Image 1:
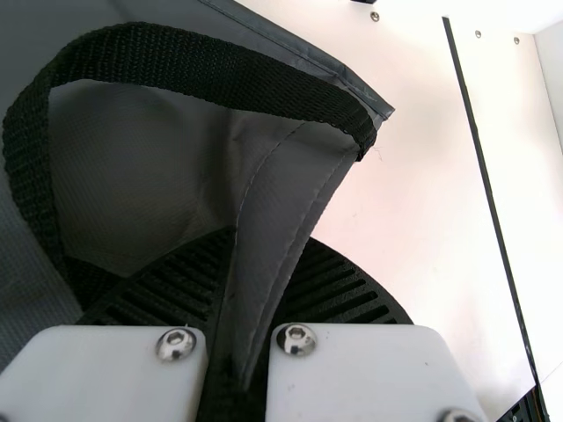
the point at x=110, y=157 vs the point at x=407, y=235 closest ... the point at x=110, y=157
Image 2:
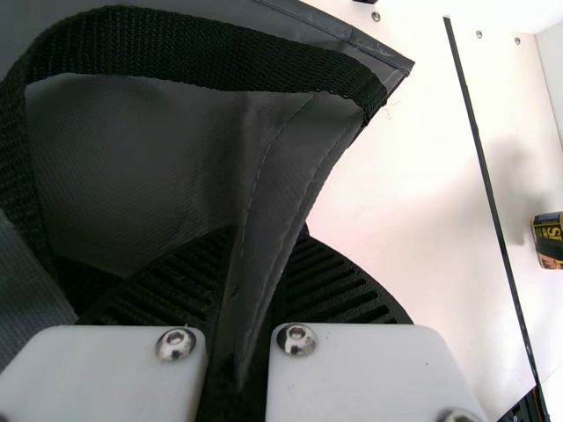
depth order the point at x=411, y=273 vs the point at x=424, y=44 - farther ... the point at x=424, y=44
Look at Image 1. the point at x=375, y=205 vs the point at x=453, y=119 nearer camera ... the point at x=375, y=205
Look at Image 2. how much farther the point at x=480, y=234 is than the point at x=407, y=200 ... 7.0 cm
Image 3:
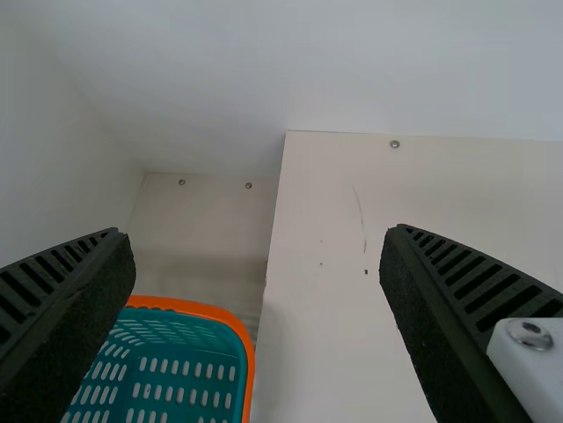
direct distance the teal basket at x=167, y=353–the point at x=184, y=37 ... 46.6 cm
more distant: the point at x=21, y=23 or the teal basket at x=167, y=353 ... the teal basket at x=167, y=353
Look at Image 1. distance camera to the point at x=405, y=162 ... 44.5 cm
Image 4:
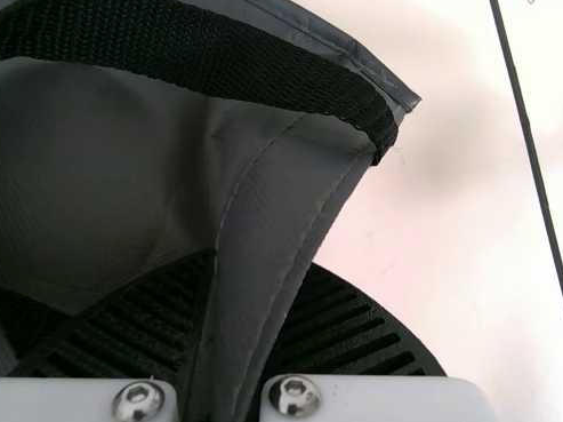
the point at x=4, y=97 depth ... 21.2 cm
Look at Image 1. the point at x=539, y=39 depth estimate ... 68.0 cm
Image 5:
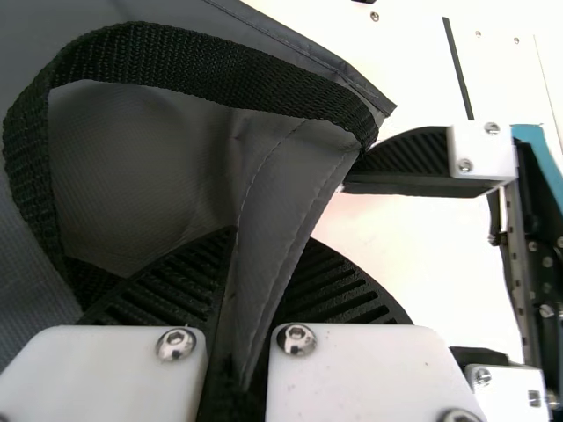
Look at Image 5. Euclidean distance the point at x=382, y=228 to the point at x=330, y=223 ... 7.6 cm
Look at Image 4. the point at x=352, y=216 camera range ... 38.4 cm
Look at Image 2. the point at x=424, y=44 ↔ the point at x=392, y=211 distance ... 26.6 cm
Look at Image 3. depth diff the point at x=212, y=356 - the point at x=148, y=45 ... 9.9 cm
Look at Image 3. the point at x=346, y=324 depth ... 42.3 cm
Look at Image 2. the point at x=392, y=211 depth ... 42.0 cm
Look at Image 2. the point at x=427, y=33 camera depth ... 50.5 cm
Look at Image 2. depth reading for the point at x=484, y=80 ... 56.7 cm
